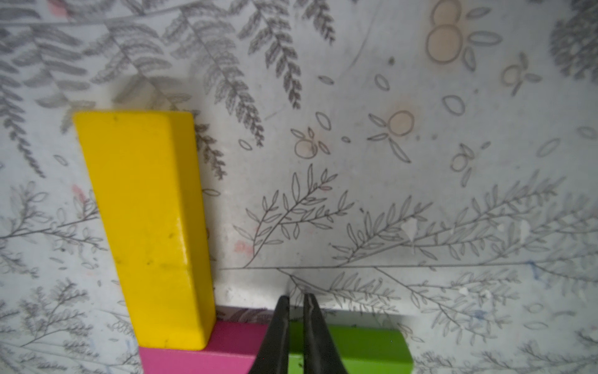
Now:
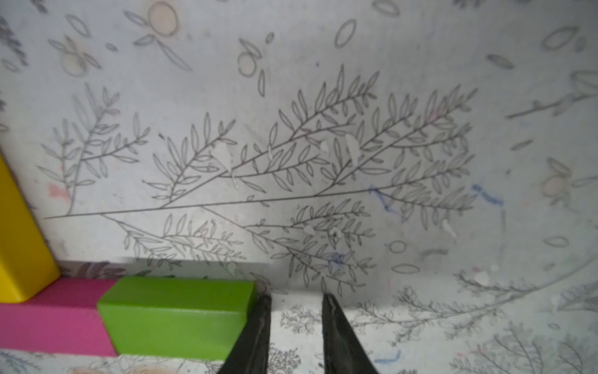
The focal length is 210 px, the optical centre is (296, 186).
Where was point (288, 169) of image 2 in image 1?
[463, 243]
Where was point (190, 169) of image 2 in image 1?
[377, 237]
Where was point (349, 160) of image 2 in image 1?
[518, 239]
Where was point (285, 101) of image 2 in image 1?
[480, 192]
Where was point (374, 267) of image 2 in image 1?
[509, 323]
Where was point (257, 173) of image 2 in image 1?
[435, 244]
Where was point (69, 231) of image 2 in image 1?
[239, 280]
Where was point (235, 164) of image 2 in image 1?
[419, 236]
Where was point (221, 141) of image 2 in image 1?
[413, 218]
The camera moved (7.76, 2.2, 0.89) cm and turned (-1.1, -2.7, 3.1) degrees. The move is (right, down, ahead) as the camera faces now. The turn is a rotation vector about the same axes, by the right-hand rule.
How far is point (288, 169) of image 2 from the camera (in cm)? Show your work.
Match in image 1: (463, 243)
Lens distortion: small
With the camera's turn undone = (463, 243) rotated by (1.1, 2.7, -3.1) degrees = (482, 231)
Shift in x = 482 - 288 = 194 px
Pixels from centre = 482 - 296 = 186 px
Depth = (focal length * move right - pixels from centre * move ahead) / shift = (210 * 7.76 - 186 * 0.89) / 194 = (1629.6 - 165.54) / 194 = 1464.06 / 194 = 7.5 cm
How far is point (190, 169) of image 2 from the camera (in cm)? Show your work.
Match in image 1: (377, 237)
Lens distortion: small
With the camera's turn undone = (377, 237) rotated by (1.1, 2.7, -3.1) degrees = (391, 229)
Shift in x = 391 - 190 = 201 px
Pixels from centre = 391 - 296 = 95 px
Depth = (focal length * move right - pixels from centre * move ahead) / shift = (210 * 7.76 - 95 * 0.89) / 201 = (1629.6 - 84.55) / 201 = 1545.05 / 201 = 7.7 cm
